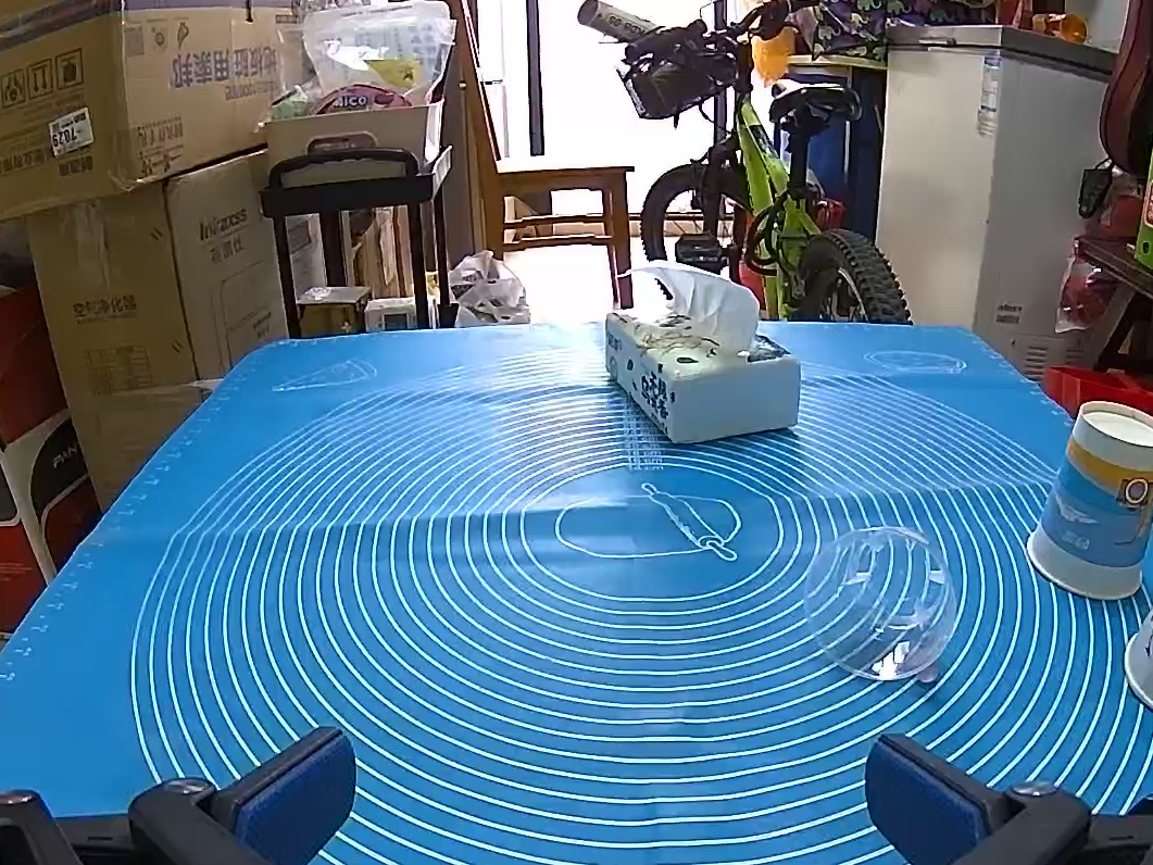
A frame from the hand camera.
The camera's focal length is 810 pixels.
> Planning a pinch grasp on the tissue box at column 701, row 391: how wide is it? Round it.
7 cm
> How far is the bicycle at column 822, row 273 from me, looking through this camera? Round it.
100 cm
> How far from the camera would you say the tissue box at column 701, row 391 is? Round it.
48 cm
